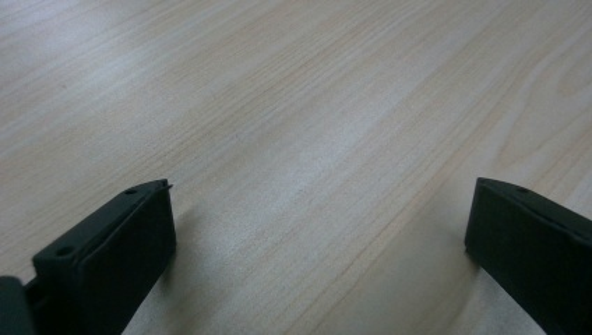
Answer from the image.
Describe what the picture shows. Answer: Two dark gripper fingers, one at each lower side of the view, are spread apart over an empty, pale wood-grain surface.
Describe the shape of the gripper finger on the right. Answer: Blocky and angular, with flat faces
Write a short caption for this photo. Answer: Open gripper above bare wood-grain surface
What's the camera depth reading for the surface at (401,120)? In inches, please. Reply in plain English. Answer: 4.9 in, roughly.
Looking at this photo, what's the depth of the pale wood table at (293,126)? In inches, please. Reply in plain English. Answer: 4.8 in, roughly.
